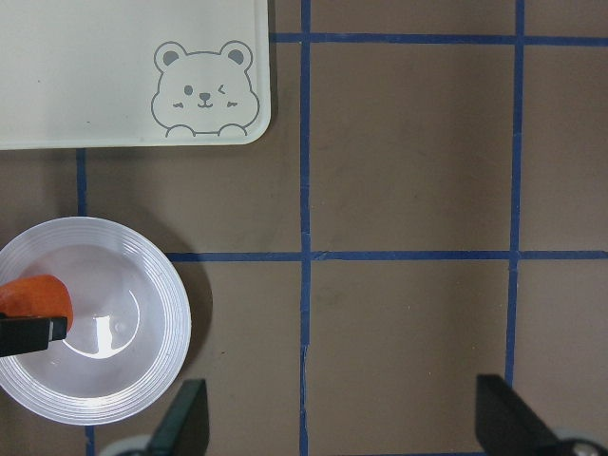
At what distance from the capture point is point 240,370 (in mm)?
505

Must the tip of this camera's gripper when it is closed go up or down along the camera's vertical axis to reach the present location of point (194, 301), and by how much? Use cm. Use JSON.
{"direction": "down", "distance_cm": 2.5}

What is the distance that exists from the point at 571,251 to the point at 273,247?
343mm

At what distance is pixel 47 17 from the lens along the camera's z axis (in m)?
0.47

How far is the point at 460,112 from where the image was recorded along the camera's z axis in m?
0.49

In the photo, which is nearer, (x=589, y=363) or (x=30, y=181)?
(x=30, y=181)

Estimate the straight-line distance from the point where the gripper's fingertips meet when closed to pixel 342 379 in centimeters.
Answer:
37.0

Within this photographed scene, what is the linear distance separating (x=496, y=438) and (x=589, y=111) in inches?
19.35

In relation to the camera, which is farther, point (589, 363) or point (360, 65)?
point (589, 363)

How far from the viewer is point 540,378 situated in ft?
1.70

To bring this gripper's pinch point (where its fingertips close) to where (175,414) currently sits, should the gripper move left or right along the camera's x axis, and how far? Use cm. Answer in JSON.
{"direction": "left", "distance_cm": 4.8}

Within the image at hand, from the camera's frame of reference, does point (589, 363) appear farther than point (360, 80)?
Yes

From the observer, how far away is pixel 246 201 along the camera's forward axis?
49.1 centimetres

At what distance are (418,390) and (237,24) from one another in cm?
45.9

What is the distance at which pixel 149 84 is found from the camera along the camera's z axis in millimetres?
476

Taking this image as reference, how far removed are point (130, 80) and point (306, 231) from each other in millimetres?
251

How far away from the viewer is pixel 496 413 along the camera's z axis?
0.426 feet

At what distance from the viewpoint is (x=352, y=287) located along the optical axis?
1.649 ft

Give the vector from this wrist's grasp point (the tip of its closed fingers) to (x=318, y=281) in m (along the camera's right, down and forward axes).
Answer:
(0.003, 0.003, 0.340)

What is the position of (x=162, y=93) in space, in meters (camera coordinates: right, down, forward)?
(-0.155, -0.145, 0.478)

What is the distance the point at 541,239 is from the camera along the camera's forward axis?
0.51m

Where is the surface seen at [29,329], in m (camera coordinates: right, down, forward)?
(-0.234, 0.086, 0.372)

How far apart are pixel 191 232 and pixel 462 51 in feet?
1.18

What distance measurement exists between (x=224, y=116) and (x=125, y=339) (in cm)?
26.9

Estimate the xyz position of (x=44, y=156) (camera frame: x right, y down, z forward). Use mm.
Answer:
(-285, -78, 480)
